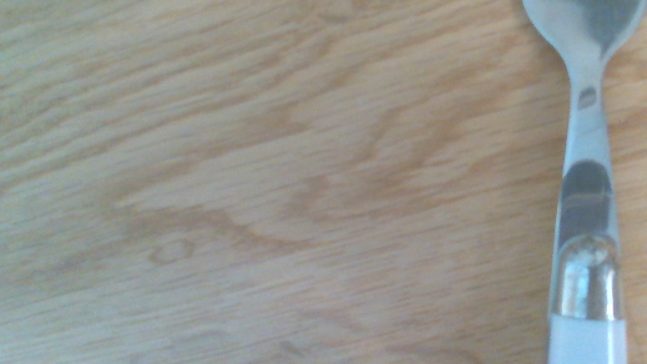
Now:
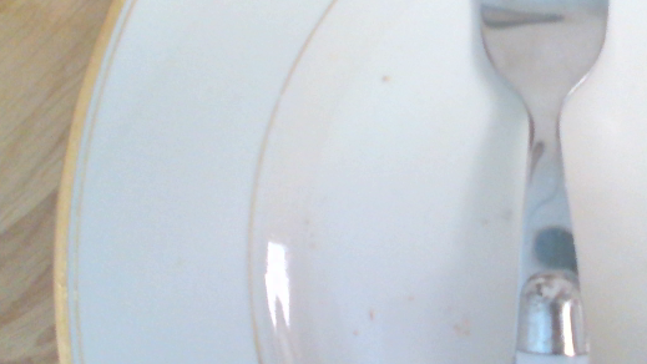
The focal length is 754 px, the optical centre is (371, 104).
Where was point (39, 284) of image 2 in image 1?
out of view
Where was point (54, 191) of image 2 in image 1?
out of view
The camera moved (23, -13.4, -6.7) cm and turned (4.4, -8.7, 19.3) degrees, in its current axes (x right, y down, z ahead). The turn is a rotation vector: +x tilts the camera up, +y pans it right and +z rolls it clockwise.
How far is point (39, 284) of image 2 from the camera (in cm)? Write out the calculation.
Match in image 1: out of view, so can't triangulate
Depth by eye ≈ 19.8 cm
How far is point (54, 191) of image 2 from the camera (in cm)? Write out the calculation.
Match in image 1: out of view, so can't triangulate
Depth by eye ≈ 19.9 cm
